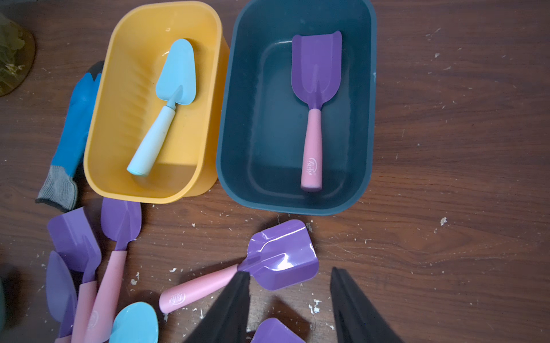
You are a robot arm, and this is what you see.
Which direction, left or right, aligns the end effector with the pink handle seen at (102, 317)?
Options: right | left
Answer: left
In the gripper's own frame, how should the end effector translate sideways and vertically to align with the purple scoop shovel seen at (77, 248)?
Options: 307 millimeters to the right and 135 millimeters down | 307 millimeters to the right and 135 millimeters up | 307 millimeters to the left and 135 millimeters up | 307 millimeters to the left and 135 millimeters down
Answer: 307 millimeters to the left and 135 millimeters down
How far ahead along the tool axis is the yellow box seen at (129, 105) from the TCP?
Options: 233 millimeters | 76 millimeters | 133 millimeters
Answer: 233 millimeters
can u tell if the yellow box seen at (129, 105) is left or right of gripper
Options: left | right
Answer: left
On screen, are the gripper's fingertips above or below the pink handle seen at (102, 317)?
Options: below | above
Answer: above
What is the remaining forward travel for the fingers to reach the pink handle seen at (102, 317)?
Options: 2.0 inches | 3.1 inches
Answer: 3.1 inches
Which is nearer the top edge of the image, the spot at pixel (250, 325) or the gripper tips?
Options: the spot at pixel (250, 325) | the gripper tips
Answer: the gripper tips
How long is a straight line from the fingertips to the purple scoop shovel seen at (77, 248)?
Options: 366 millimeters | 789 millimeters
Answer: 366 millimeters
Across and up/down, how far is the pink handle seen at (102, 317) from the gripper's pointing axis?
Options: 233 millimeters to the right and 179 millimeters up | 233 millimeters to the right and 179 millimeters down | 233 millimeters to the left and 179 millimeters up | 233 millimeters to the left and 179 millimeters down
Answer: 233 millimeters to the left and 179 millimeters down
